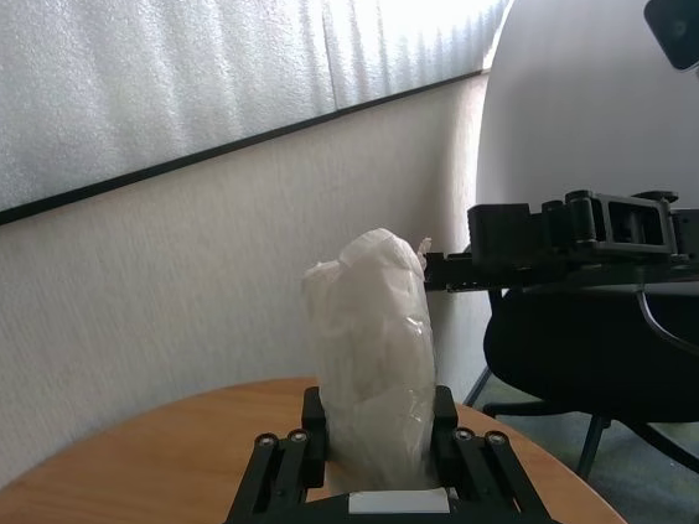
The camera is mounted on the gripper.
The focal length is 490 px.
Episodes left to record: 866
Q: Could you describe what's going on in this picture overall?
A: A black gripper in the foreground holds an upright, crinkled whitish plastic bag or wrapping above a round wooden-looking table. Another black mechanical arm reaches in from the right and meets the bag near its top. Behind them are a pale textured wall, a frosted panel and a black chair.
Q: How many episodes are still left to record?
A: 866 episodes
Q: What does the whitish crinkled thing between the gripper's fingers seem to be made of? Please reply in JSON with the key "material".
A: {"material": "thin plastic"}
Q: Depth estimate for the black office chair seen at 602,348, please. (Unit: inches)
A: 36.2 inches
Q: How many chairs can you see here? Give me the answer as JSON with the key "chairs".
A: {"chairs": 1}
